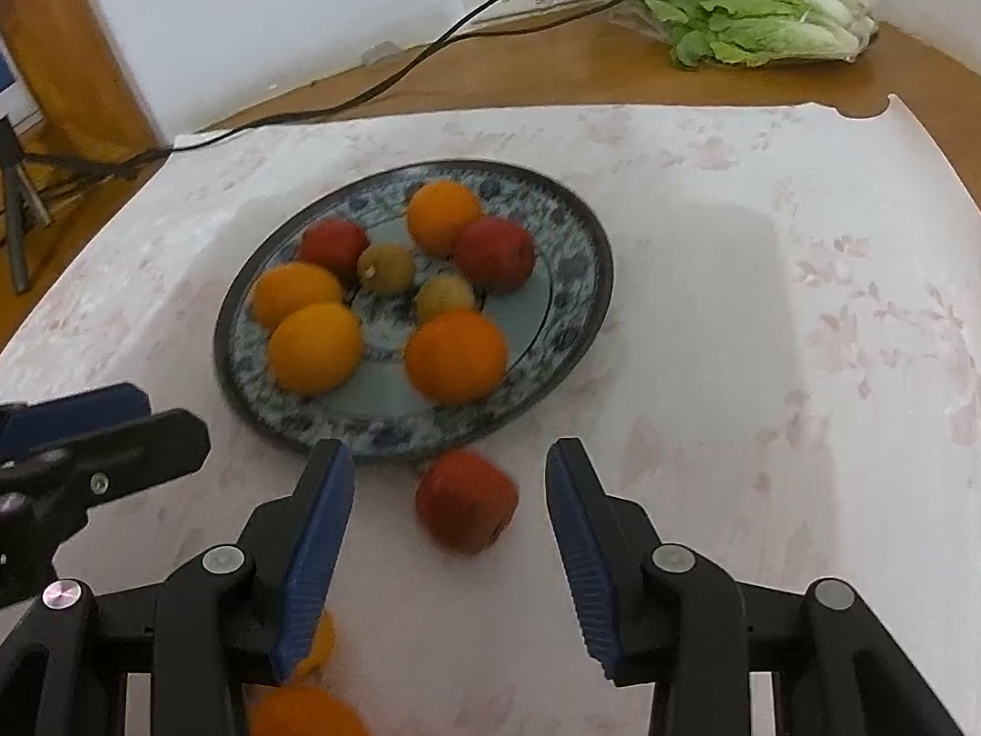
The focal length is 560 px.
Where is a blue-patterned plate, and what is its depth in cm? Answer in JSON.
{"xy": [569, 263], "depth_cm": 23.5}
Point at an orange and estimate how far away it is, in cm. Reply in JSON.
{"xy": [312, 733], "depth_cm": 11.2}
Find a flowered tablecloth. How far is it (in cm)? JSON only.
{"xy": [862, 333], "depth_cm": 18.0}
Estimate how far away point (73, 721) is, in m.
0.041
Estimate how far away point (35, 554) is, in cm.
7.8
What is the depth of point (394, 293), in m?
0.245
